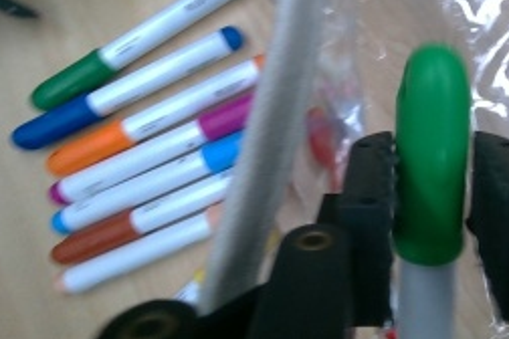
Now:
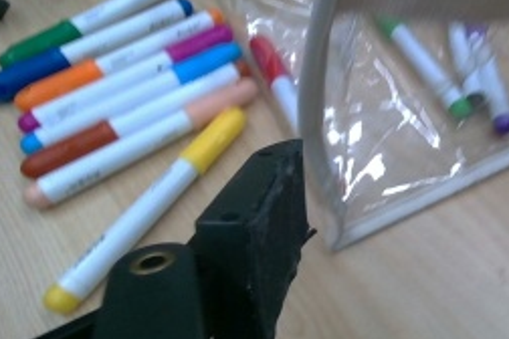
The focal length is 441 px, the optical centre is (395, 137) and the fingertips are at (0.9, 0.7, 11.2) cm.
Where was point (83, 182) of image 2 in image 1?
[107, 279]
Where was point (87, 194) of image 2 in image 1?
[114, 284]
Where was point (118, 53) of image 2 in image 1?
[150, 113]
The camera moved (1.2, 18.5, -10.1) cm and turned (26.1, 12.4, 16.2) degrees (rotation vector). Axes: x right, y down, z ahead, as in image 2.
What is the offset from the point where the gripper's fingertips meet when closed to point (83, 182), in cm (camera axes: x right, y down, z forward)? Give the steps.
In image 1: (107, 279)
Lens distortion: small
With the camera's turn undone = (107, 279) rotated by (-26.1, -12.4, -16.2) degrees = (-108, 815)
Disparity in y = 815 - 182 = 633 px
Pixels from centre = 815 - 137 = 678 px
Depth = (focal length * move down - pixels from centre * move ahead) / disparity = (441 * 18.5 - 678 * (-10.1)) / 633 = (8158.5 - (-6847.8)) / 633 = 15006.3 / 633 = 23.7 cm
Right of the camera ~ -16.9 cm
Down from the camera ~ 2.5 cm
From the fingertips = (right, down, depth) - fingertips = (-16.9, 2.5, 23.7) - (0.9, 0.7, 11.2) = (-17.8, 1.8, 12.5) cm
Between the fingers? no
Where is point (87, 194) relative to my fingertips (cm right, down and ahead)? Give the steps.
In image 1: (114, 284)
Lens distortion: small
With the camera's turn undone = (114, 284) rotated by (-26.1, -12.4, -16.2) degrees = (-94, 820)
Disparity in y = 820 - 194 = 626 px
Pixels from centre = 820 - 137 = 683 px
Depth = (focal length * move down - pixels from centre * move ahead) / disparity = (441 * 18.5 - 683 * (-10.1)) / 626 = (8158.5 - (-6898.3)) / 626 = 15056.8 / 626 = 24.1 cm
Right of the camera ~ -17.0 cm
Down from the camera ~ 3.2 cm
From the fingertips = (right, down, depth) - fingertips = (-17.0, 3.2, 24.1) - (0.9, 0.7, 11.2) = (-17.9, 2.5, 12.9) cm
Between the fingers? no
